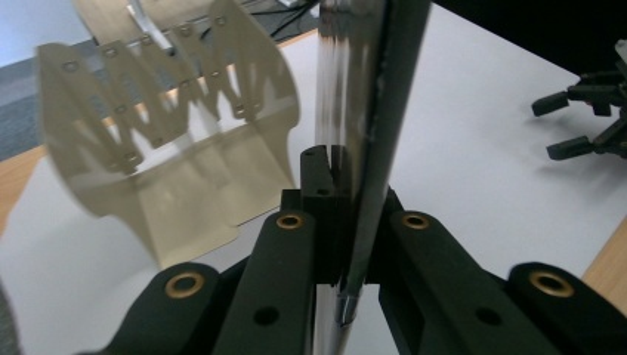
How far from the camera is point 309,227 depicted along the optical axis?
0.252 ft

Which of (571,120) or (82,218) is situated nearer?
(82,218)

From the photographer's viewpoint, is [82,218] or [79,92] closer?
[79,92]

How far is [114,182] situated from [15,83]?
5.277 feet

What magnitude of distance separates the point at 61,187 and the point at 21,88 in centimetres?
146.8

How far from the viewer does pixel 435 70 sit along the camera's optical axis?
0.51m

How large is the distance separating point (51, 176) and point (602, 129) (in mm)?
725

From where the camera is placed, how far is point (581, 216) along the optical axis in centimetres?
36.8

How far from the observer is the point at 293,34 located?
5.695 ft

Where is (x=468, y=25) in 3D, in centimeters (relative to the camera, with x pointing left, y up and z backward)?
(-28.6, 28.1, -59.0)

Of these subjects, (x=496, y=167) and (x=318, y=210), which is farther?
(x=496, y=167)

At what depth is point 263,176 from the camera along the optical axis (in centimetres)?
38.7

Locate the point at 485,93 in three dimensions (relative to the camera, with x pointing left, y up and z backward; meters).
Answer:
(-0.260, 0.127, -0.482)

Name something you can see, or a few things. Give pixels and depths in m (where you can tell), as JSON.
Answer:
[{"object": "magazine", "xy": [370, 111]}, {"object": "rack", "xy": [170, 139], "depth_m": 0.382}]

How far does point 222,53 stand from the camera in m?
0.34

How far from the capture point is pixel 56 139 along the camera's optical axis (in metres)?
0.21

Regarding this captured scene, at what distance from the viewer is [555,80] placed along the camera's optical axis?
50.5cm

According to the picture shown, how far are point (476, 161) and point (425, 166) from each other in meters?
0.07
